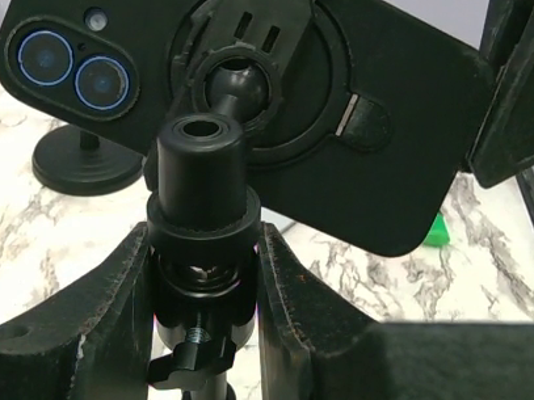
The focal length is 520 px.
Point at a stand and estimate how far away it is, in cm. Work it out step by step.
Position in the image: (74, 163)
Edge pixels: (35, 146), (129, 185)
Span in pixels = sqrt((129 - 35)^2 + (185 - 146)^2) = 102 px
Real span: about 10.5 cm
Depth = focal length * real span / span in pixels = 520 * 10.5 / 102 = 53.5 cm
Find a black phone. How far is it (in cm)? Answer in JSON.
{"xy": [356, 158], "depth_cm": 16.5}
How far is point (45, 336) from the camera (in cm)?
7.1
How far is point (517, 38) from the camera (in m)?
0.176
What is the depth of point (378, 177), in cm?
16.7
